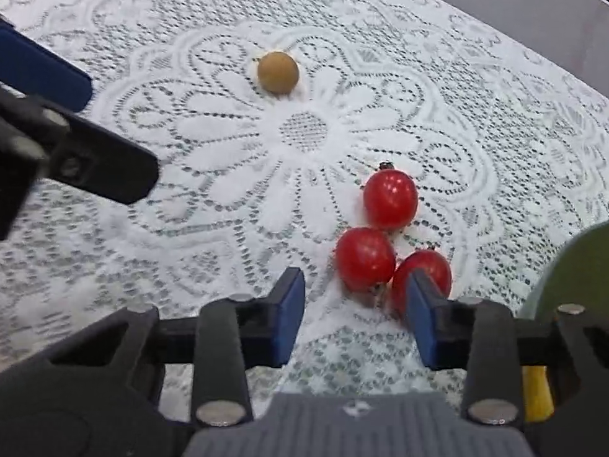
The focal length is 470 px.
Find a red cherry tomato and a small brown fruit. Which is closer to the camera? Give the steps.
Red cherry tomato: pixel (391, 191), depth ~ 24.0 cm
Small brown fruit: pixel (277, 68), depth ~ 28.8 cm
Comparison: 24.0 < 28.8
Closer: red cherry tomato
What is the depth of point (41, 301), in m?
0.163
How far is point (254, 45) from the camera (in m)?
0.331
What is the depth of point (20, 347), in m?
0.146
